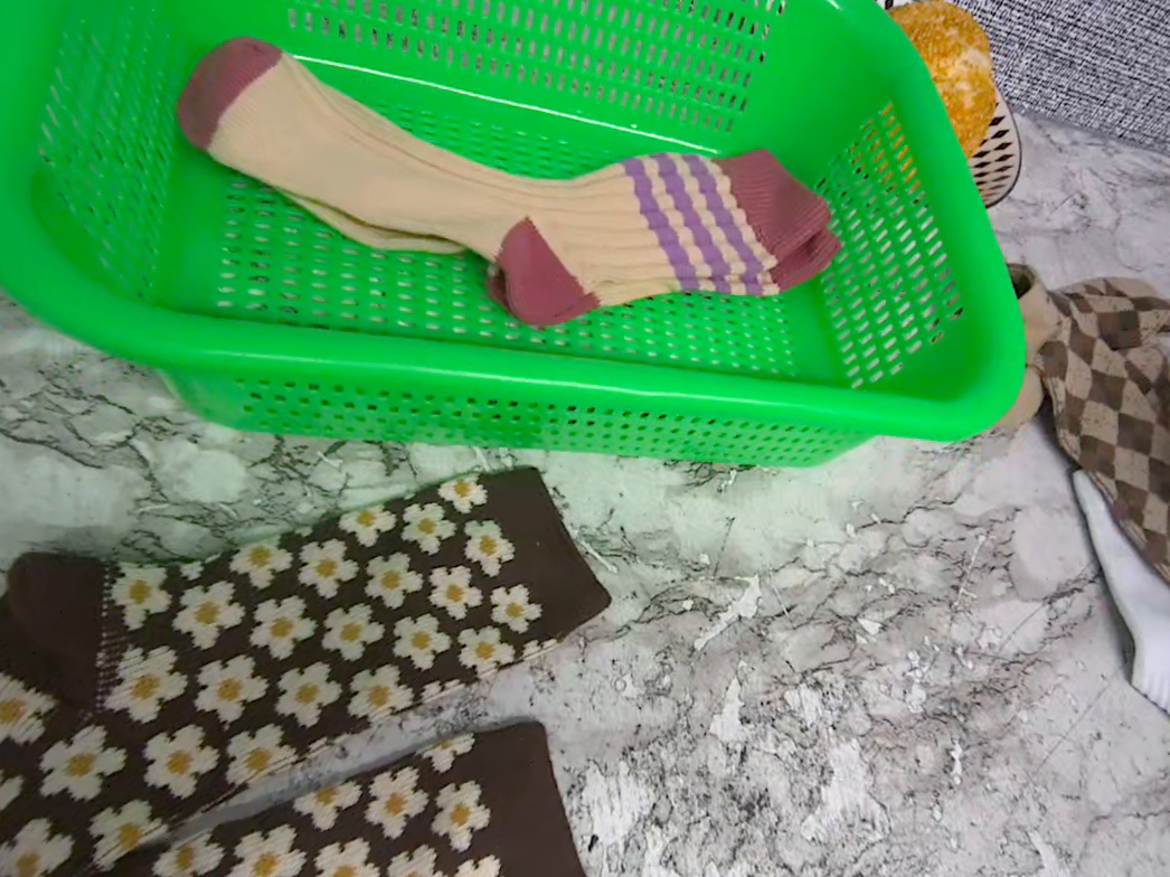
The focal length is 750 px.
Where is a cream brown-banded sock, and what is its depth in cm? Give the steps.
Pixel: (626, 232)
Edges: (187, 137), (813, 275)
Span in the image = √((813 - 187)² + (275 - 137)²) = 641 px
Physical span ≈ 29.4 cm
Depth = focal length · physical span / span in the image = 750 · 29.4 / 641 = 34.4 cm
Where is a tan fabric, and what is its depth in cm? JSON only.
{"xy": [1126, 414], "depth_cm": 45.6}
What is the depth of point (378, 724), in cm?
26.2
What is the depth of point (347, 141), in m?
0.311
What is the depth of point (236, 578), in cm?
25.6
